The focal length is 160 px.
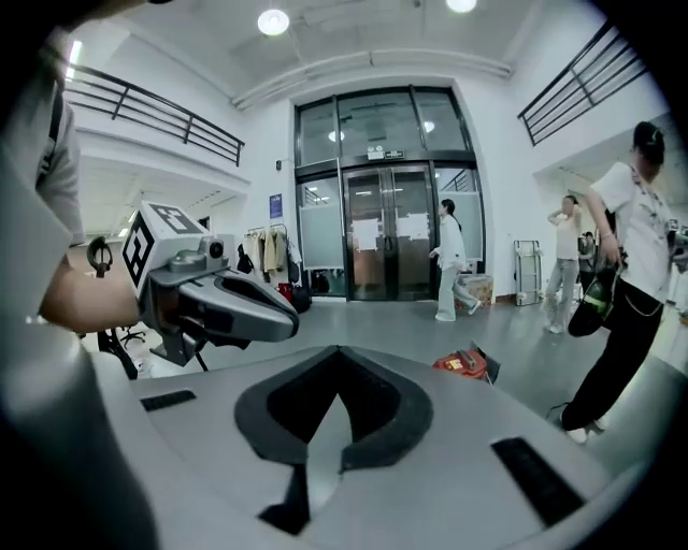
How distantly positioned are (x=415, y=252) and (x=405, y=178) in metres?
1.360

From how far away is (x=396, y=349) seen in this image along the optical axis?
153.2cm

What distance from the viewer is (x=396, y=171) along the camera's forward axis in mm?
2593

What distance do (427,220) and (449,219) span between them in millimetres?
914

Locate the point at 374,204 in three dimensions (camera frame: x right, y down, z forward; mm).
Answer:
(647, -1174, 2811)

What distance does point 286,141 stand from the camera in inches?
105.78

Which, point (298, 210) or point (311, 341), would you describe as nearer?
point (311, 341)

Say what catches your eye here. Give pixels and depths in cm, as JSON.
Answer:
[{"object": "vacuum cleaner", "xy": [464, 363], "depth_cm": 64.4}]

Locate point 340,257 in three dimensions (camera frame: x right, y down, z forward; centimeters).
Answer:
(2.2, -23.1, 315.8)

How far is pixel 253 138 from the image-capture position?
2.802 m

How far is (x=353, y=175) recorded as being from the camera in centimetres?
278.9

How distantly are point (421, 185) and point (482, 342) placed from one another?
2606mm

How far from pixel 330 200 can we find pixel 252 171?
6.071ft

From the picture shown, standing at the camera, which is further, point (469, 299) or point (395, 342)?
point (469, 299)

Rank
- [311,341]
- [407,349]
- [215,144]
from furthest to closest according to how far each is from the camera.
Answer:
[215,144]
[311,341]
[407,349]

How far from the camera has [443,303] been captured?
195.0 centimetres

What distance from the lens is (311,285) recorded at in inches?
136.64

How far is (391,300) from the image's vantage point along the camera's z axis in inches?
119.09
